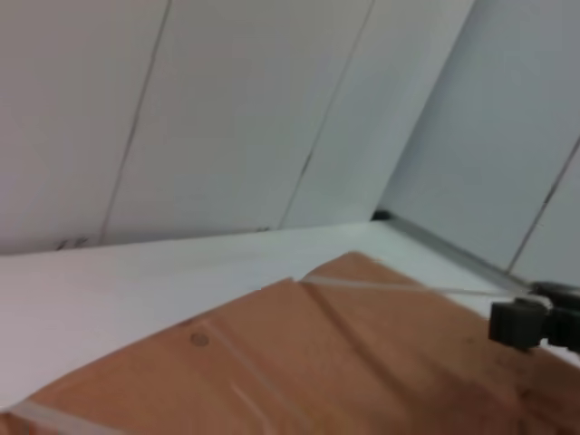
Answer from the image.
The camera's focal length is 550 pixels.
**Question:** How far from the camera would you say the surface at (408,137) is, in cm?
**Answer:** 133.9 cm.

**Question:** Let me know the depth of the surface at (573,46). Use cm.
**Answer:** 113.4 cm.

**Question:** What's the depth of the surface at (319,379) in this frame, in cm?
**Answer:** 60.6 cm.

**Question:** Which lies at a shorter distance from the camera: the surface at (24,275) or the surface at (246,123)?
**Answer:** The surface at (24,275).

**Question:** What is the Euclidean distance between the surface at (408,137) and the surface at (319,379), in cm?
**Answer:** 86.4 cm.

